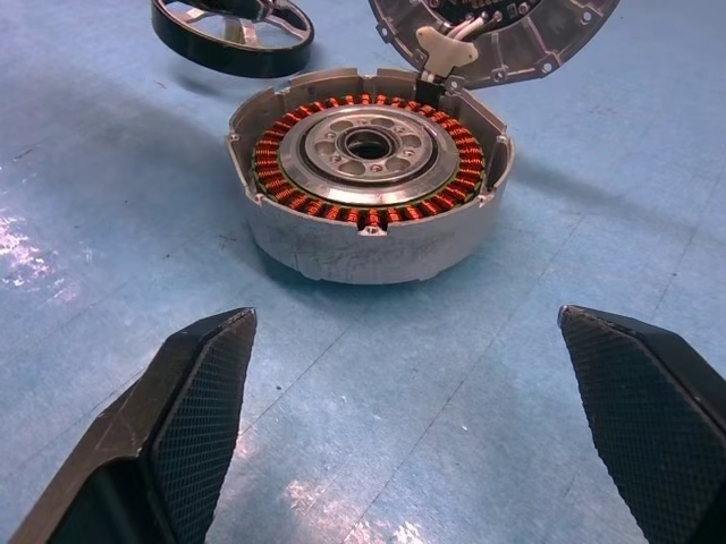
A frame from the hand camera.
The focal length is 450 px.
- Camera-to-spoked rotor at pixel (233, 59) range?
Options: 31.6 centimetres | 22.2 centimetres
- 22.2 centimetres
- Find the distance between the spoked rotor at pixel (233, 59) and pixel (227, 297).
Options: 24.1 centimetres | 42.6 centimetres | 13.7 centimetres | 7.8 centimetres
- 13.7 centimetres
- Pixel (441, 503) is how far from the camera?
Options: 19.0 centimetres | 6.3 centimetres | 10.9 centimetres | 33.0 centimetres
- 10.9 centimetres
